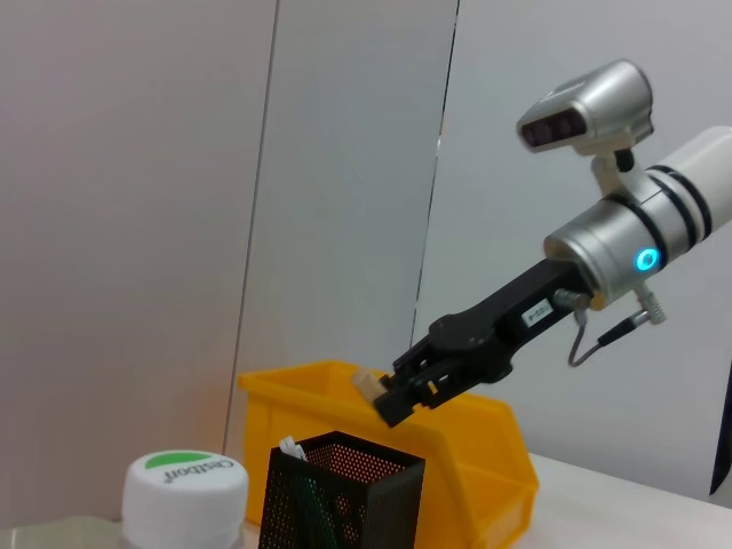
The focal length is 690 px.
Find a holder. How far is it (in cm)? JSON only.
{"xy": [343, 491], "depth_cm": 39.3}
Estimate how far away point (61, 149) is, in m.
0.453
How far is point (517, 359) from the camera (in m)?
0.951
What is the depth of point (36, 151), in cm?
43.8
